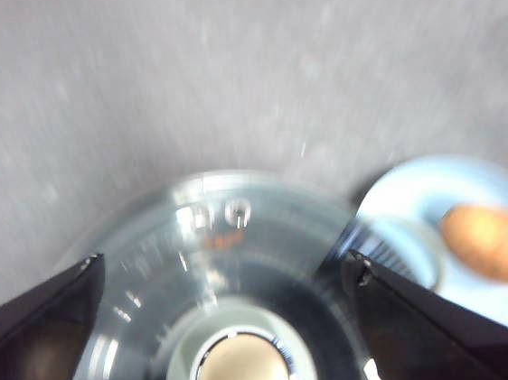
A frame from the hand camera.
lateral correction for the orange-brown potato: right
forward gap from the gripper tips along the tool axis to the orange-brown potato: 199 millimetres
